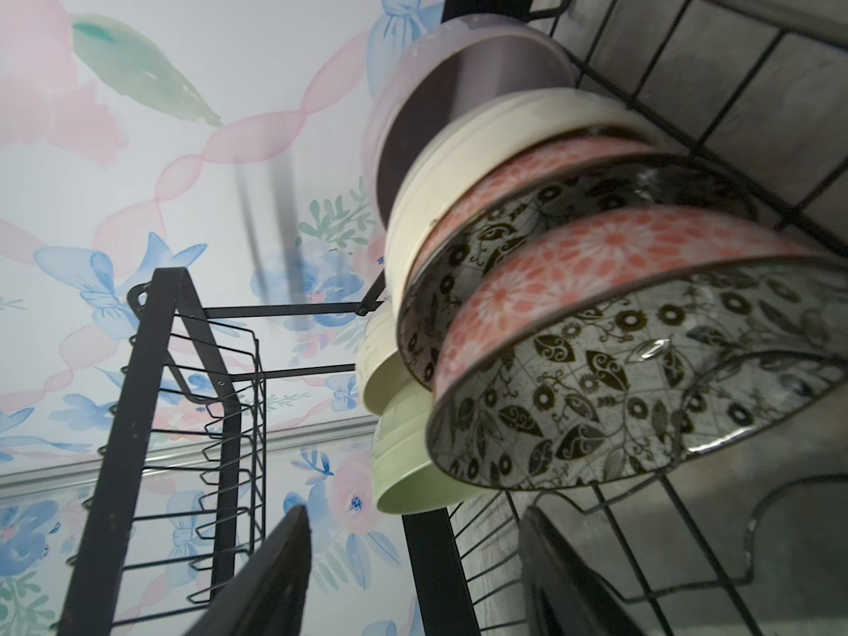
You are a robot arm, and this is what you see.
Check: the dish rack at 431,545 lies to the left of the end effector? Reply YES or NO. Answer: NO
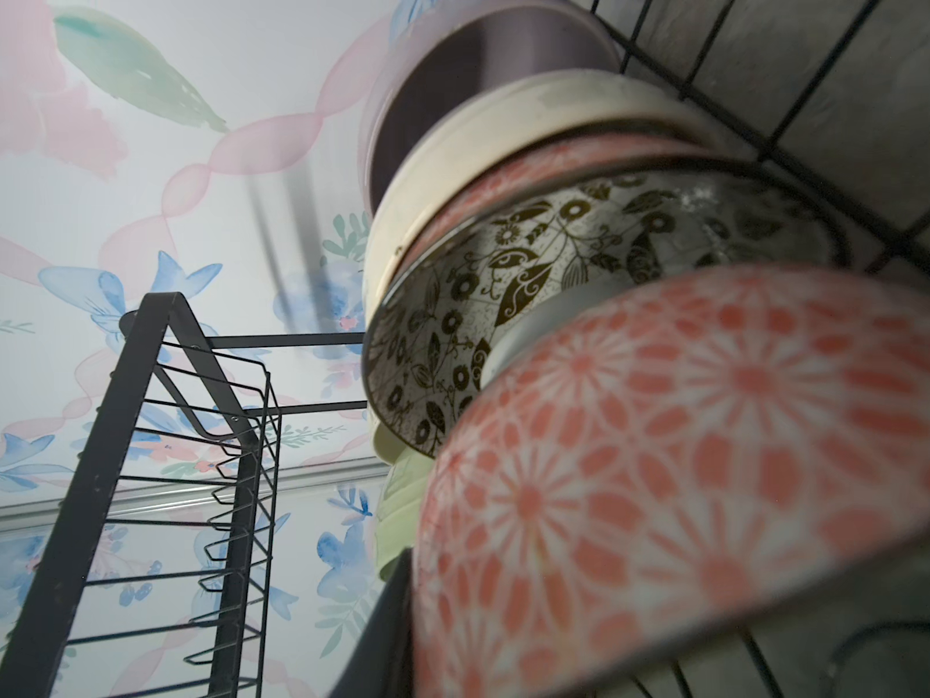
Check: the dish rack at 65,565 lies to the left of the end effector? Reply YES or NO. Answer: YES
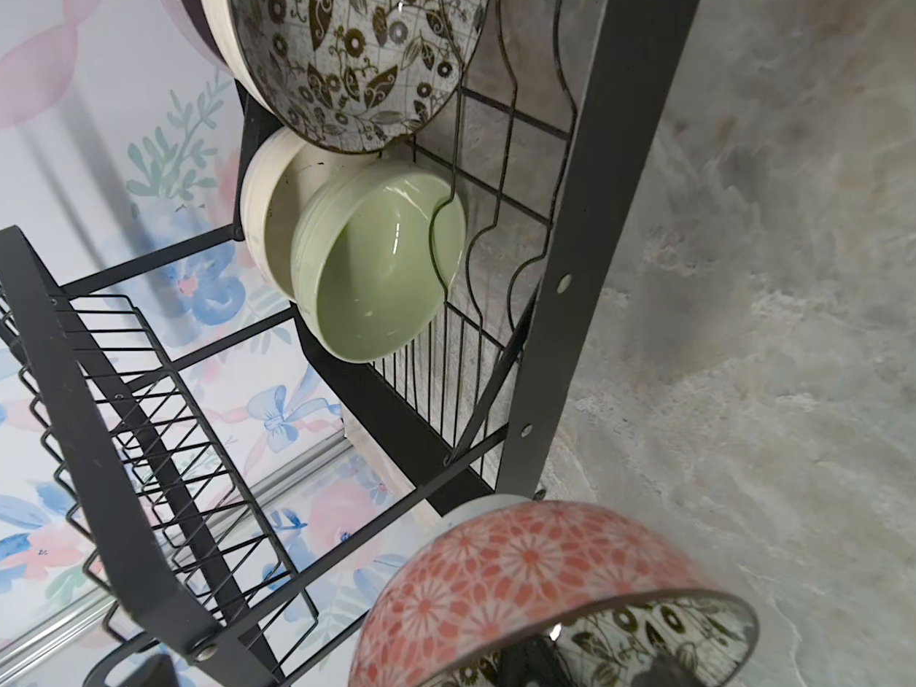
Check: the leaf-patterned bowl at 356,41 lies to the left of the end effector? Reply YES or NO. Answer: YES
